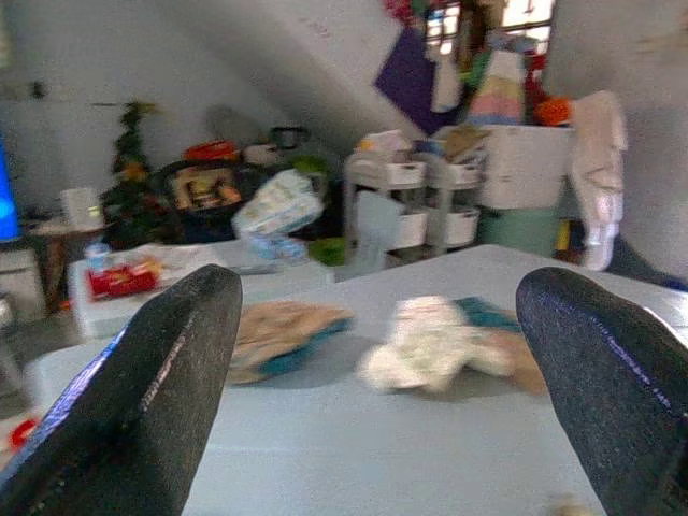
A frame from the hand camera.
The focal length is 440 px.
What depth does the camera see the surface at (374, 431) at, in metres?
0.316 m

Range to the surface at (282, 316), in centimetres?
40.8 cm

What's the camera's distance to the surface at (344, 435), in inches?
12.2 in

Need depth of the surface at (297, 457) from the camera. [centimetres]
28.7 cm

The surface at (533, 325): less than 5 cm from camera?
No

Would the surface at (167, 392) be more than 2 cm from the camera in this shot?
Yes

